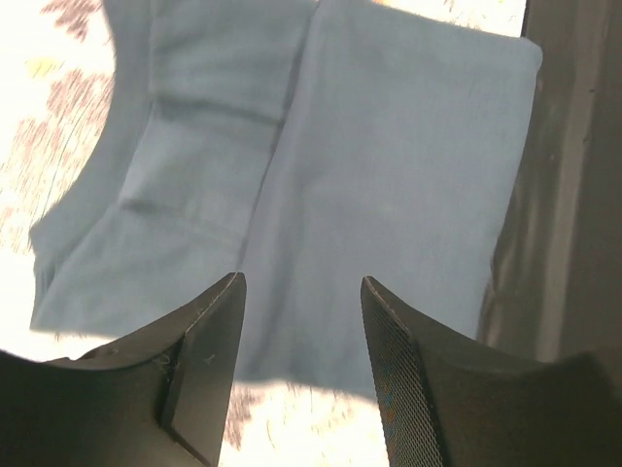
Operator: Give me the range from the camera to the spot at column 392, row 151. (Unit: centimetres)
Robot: 23.9 centimetres
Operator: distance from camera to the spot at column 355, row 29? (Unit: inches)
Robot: 10.3 inches
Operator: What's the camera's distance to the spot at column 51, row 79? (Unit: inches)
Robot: 9.5 inches
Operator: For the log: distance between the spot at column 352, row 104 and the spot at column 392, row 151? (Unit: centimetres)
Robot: 4.4 centimetres
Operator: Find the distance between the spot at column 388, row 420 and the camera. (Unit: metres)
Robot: 0.099 metres
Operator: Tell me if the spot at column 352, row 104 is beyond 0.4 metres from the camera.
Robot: No
